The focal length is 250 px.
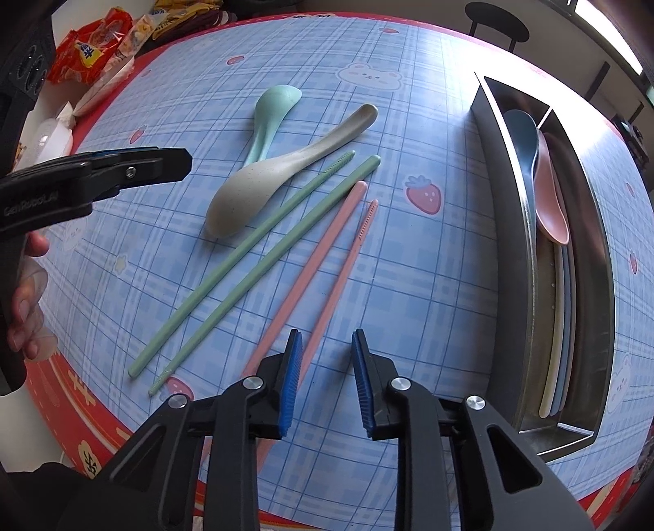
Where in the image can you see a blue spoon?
(522, 134)

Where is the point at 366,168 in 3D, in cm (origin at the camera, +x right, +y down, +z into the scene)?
(2.7, -6.6, 15.1)

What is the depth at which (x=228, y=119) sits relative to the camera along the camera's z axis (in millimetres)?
190

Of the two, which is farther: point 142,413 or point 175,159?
point 142,413

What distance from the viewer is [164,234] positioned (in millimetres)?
162

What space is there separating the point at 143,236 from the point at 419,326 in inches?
8.29

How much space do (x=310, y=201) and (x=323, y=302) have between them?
0.064 m

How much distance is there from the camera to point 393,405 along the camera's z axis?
7.0 cm

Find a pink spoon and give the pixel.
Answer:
[552,204]

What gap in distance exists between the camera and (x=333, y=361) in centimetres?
12.9

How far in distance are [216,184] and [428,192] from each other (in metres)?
0.151

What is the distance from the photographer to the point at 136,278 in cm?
15.5

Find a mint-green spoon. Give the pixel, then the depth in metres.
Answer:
(272, 110), 0.163 metres

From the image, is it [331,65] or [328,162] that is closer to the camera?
[328,162]

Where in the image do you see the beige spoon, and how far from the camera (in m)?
[261,183], 0.140 m

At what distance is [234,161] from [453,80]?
0.244 meters

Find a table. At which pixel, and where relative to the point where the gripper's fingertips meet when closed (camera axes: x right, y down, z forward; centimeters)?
(408,286), offset (4.6, -2.9, 0.7)

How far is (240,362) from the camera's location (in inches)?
5.25

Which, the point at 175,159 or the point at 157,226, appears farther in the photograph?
the point at 157,226

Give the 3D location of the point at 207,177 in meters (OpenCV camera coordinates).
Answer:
(-0.092, -0.074, 0.172)

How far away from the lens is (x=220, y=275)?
14.5cm

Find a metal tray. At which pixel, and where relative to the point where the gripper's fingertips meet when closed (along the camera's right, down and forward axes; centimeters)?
[507,228], offset (10.9, -6.3, -0.8)

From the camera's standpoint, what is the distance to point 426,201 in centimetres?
14.9
